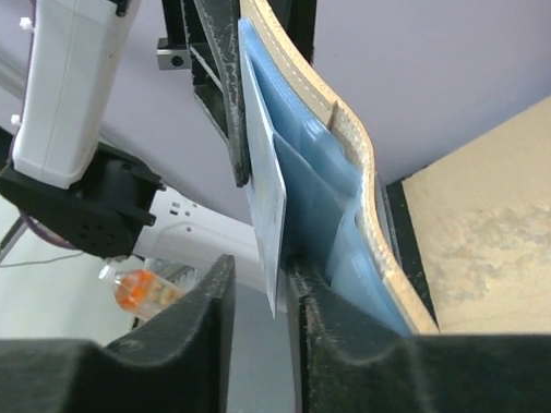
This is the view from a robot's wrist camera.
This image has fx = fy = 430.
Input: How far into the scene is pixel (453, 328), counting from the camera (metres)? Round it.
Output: 0.50 m
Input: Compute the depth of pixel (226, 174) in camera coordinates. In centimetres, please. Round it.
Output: 76 cm
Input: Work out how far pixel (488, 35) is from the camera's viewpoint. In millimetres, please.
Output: 574 mm
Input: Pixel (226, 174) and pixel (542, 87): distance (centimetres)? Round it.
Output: 50 cm
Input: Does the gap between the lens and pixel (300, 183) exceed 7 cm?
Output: yes
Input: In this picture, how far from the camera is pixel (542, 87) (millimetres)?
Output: 610 mm
